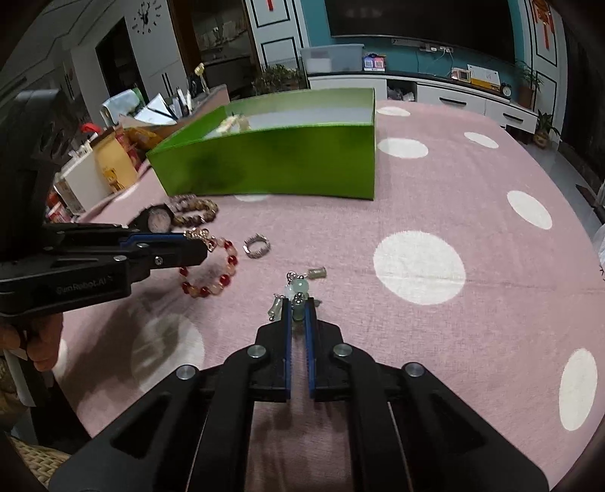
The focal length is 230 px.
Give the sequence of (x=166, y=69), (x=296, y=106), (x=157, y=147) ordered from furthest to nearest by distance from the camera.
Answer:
(x=166, y=69) > (x=296, y=106) > (x=157, y=147)

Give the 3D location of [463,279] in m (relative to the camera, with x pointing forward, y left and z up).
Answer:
(0.136, -0.118, -0.024)

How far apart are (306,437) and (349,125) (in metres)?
0.210

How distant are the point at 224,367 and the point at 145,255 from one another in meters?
0.079

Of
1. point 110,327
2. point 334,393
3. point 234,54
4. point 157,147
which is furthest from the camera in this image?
point 234,54

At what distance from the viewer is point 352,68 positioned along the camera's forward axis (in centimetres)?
135.4

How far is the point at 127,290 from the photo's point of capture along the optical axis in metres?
0.087

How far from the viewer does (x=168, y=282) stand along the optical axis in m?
0.183

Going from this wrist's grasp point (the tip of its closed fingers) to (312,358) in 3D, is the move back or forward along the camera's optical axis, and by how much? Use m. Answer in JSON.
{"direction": "back", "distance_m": 0.051}

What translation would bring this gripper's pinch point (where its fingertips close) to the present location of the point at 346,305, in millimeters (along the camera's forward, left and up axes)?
(14, -29, -2)

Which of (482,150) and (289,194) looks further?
(482,150)

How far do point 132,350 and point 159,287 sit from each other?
63 millimetres

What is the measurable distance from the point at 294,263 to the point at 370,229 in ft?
0.225

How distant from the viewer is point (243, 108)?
36.1 cm

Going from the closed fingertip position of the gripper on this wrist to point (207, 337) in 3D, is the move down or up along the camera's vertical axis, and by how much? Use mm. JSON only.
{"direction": "down", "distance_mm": 26}

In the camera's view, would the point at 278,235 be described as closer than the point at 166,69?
Yes

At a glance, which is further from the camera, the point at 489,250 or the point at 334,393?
the point at 489,250

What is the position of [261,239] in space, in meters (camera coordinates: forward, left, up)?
(0.196, 0.032, 0.006)

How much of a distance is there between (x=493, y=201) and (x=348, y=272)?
0.190 m

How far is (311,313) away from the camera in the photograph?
0.105 m

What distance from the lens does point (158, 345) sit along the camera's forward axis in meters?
0.140

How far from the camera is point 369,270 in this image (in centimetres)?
15.9

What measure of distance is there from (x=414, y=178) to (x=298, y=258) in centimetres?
16.1

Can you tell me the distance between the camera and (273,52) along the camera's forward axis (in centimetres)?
156.7

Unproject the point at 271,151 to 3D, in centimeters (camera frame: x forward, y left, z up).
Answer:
(19.9, 2.5, 8.6)

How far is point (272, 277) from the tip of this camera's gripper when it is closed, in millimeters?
47

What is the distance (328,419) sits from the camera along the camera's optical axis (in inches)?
3.82
